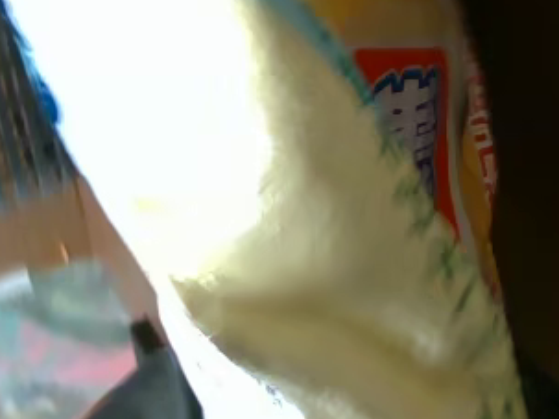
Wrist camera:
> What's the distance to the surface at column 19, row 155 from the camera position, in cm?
57.1
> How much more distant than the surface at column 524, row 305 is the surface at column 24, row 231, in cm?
85.0
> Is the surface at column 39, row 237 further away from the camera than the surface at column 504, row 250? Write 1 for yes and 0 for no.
1
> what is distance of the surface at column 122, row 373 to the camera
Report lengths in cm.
114.4
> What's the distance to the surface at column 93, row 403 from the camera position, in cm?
114.1
